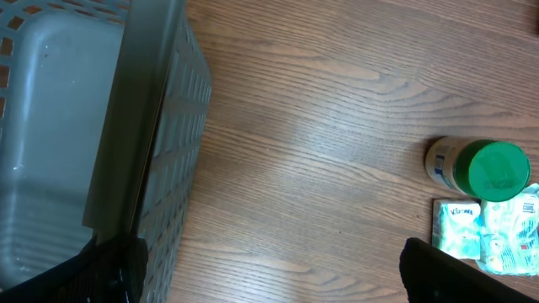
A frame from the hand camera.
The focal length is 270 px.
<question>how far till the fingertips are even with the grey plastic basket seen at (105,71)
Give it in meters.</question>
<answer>Counting only the direction the gripper points, the grey plastic basket is ahead of the jaw tips by 0.288 m.</answer>
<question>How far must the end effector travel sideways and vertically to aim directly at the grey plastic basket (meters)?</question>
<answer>Along its own axes, the gripper should go toward the grey plastic basket by 0.213 m left and 0.011 m up.</answer>
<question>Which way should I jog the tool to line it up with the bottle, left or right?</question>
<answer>In this image, the bottle sits on the gripper's right.</answer>
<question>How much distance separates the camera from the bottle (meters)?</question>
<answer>The bottle sits 0.285 m from the camera.</answer>
